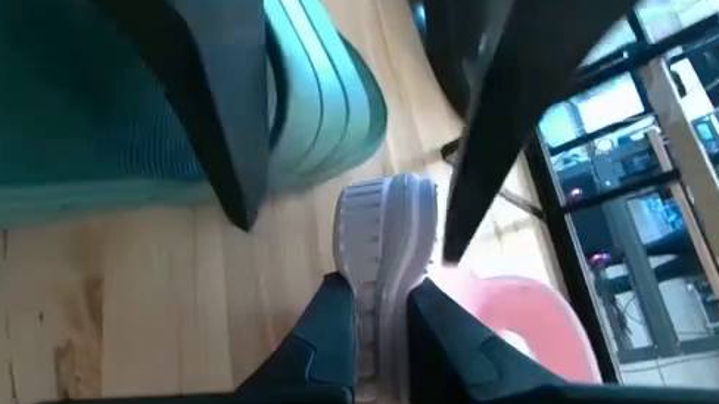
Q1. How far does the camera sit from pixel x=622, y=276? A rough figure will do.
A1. About 2895 millimetres

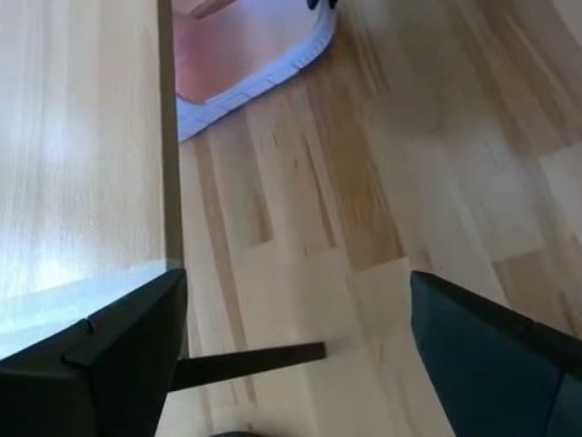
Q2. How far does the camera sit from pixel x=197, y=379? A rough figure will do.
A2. About 161 millimetres

